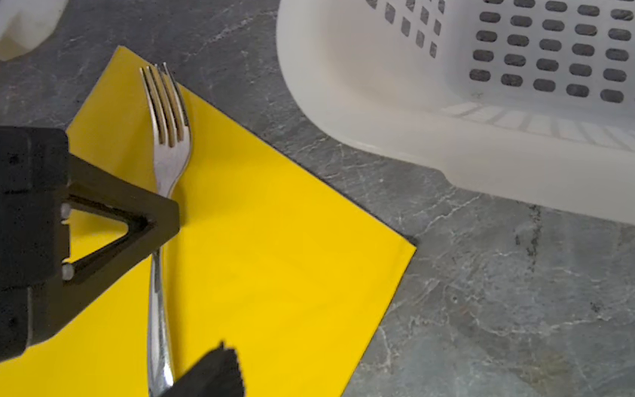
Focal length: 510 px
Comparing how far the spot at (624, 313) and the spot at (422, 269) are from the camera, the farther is the spot at (422, 269).
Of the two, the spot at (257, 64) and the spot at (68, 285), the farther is the spot at (257, 64).
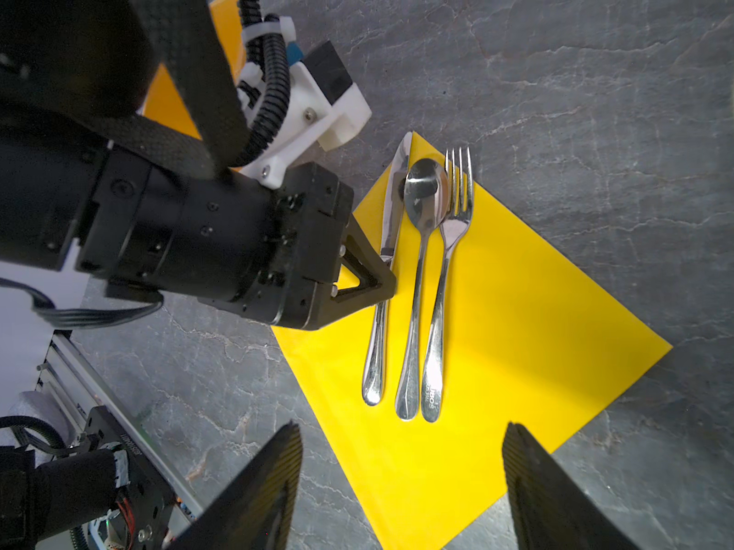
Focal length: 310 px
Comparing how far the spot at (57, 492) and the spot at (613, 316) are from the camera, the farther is the spot at (57, 492).
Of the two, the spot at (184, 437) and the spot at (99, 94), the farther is the spot at (184, 437).
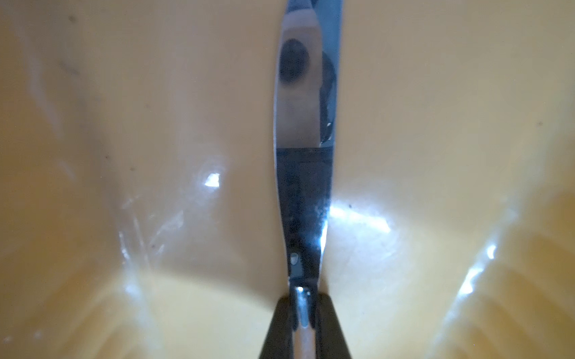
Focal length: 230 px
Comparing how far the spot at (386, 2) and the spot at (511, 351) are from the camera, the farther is the spot at (511, 351).
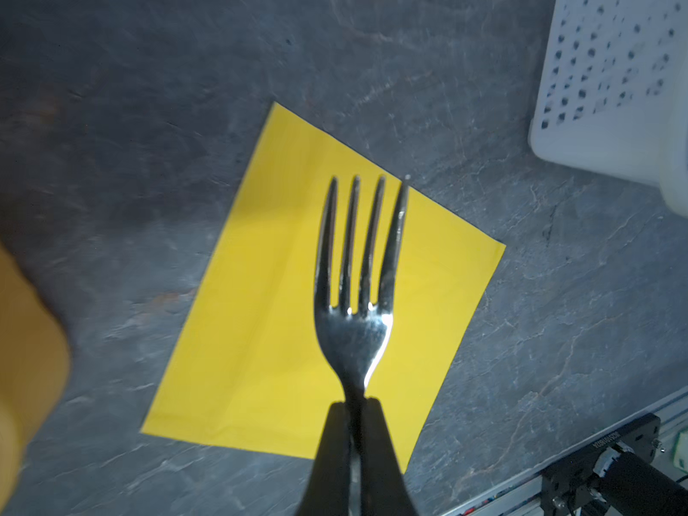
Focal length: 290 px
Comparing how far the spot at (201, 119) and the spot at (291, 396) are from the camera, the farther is the spot at (291, 396).
